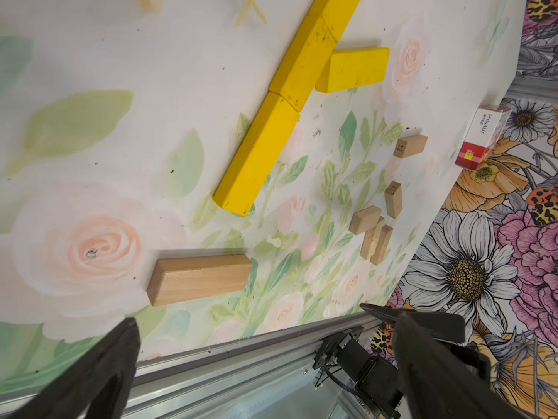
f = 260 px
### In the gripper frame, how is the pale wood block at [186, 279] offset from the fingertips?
Left 0.064 m / down 0.063 m / forward 0.087 m

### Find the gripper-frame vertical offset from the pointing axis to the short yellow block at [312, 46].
Up 0.088 m

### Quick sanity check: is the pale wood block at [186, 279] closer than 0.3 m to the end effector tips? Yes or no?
Yes

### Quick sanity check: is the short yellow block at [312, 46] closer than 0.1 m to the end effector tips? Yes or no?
No

